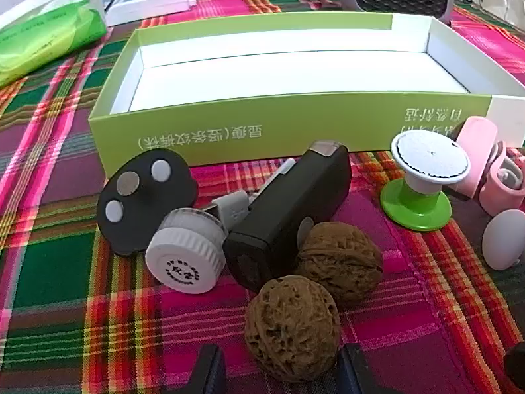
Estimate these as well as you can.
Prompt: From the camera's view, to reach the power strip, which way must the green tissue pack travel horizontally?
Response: right

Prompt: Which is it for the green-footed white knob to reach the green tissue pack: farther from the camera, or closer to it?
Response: farther

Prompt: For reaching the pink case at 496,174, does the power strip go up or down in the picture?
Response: down

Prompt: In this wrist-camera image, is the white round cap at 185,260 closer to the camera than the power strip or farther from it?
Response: closer

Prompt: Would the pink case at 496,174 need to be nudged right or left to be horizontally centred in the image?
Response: left

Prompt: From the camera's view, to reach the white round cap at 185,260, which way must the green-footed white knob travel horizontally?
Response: left

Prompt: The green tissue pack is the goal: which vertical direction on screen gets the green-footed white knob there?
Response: up

